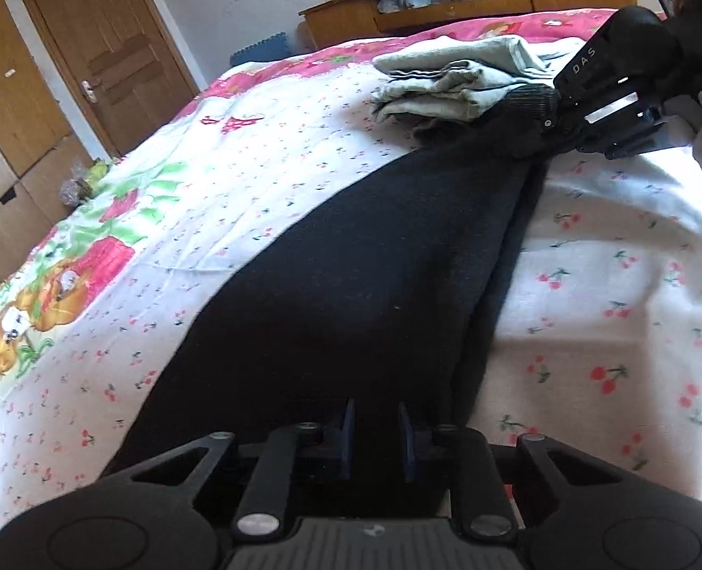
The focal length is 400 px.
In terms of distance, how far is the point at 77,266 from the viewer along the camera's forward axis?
1.577ft

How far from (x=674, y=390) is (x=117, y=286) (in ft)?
1.62

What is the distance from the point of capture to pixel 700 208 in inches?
6.84

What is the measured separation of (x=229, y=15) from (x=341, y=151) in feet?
8.16

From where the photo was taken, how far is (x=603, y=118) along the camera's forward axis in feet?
0.69

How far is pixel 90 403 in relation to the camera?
244 mm

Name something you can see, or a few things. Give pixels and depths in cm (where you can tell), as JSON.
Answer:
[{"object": "black pants", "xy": [349, 286]}, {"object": "bed", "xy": [610, 318], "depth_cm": 15.0}]

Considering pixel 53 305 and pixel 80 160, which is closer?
pixel 53 305

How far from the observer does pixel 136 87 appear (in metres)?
2.27

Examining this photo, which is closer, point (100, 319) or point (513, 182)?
point (513, 182)

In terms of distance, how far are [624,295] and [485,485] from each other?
0.458ft

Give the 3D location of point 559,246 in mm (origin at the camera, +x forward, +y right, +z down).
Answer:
(198, 115, -23)

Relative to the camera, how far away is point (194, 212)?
0.44 m

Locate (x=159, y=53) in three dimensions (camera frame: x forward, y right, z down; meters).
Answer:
(2.323, -1.441, -1.747)

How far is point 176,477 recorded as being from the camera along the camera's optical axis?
0.07m

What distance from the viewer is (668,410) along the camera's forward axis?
0.358 feet

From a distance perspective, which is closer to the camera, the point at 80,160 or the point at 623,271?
the point at 623,271

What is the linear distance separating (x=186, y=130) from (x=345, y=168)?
558mm
